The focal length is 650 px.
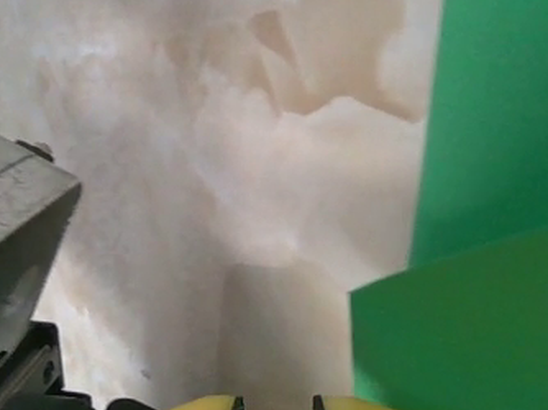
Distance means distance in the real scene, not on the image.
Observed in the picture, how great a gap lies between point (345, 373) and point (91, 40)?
5.03 inches

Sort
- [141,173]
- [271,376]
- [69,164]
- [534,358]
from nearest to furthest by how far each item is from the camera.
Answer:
[534,358] → [271,376] → [141,173] → [69,164]

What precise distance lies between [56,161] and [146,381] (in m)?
0.087

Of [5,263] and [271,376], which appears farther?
[271,376]

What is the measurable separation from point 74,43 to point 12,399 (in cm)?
11.4

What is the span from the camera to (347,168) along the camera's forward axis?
0.119 meters

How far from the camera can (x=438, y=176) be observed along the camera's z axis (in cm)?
10.1

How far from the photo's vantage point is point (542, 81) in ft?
0.265

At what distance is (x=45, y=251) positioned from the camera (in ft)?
0.409

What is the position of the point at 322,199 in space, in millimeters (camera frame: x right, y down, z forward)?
(9, -1, 125)

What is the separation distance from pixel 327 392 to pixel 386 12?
77 mm

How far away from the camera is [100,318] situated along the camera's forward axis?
0.741ft

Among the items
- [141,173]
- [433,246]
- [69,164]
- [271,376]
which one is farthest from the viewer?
[69,164]

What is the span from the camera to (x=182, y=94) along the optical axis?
159 mm

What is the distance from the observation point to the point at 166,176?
172mm

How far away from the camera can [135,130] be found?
0.183m

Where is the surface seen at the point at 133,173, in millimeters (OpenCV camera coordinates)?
(-41, -9, 187)

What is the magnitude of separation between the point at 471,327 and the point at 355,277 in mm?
47

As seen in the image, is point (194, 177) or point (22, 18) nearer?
point (194, 177)

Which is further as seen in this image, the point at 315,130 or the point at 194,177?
the point at 194,177

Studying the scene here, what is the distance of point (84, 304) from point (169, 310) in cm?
6.7

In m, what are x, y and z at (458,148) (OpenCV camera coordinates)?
(0.028, -0.008, 0.096)

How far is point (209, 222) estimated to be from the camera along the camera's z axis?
0.159 meters
